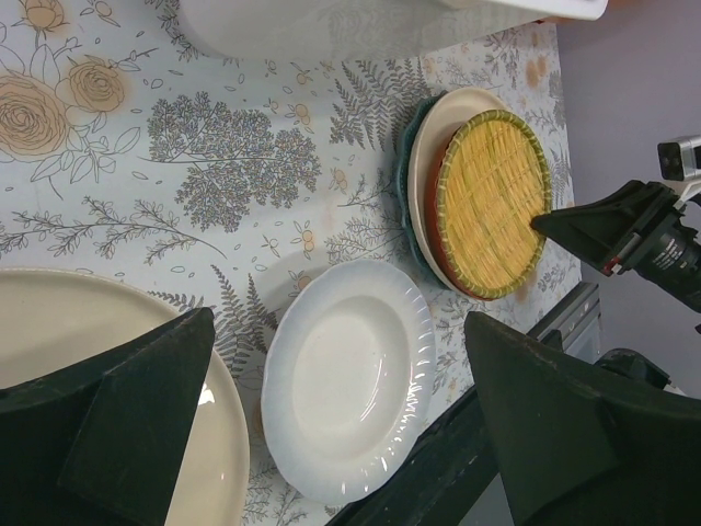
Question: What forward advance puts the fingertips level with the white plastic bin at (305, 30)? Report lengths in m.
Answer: 0.170 m

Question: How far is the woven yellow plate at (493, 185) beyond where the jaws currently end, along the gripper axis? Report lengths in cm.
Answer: 25.0 cm

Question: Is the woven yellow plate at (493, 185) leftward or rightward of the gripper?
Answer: Right

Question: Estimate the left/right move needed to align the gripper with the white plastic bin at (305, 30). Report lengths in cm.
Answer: Left 2.0 cm

